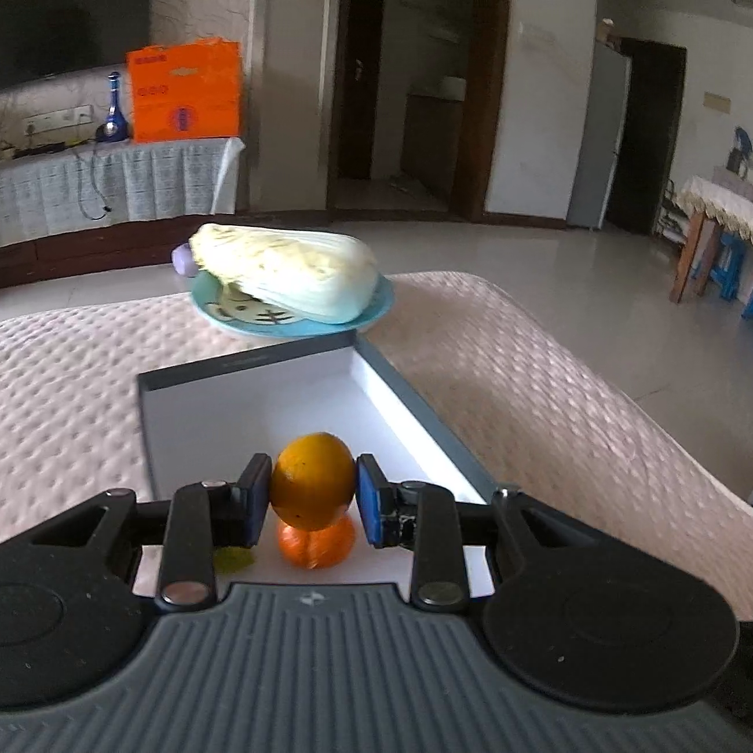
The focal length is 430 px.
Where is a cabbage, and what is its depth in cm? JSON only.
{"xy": [316, 276], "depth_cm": 38.0}
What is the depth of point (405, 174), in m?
3.216
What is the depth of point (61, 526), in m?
0.077
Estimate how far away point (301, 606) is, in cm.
5.7
